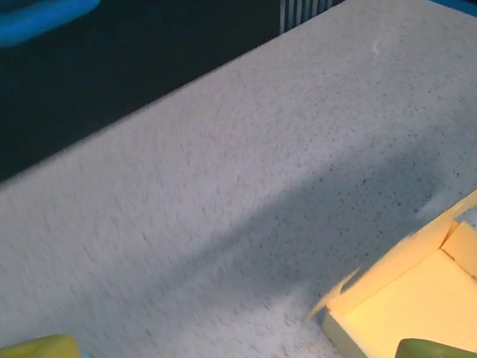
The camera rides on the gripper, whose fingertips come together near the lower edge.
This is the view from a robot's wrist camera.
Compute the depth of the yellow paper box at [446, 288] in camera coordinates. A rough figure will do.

0.33 meters.

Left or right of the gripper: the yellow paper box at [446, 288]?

Right, as far as I can tell.

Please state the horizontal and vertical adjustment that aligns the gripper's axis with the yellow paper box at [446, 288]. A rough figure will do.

Go 0.19 meters right and 0.13 meters down.

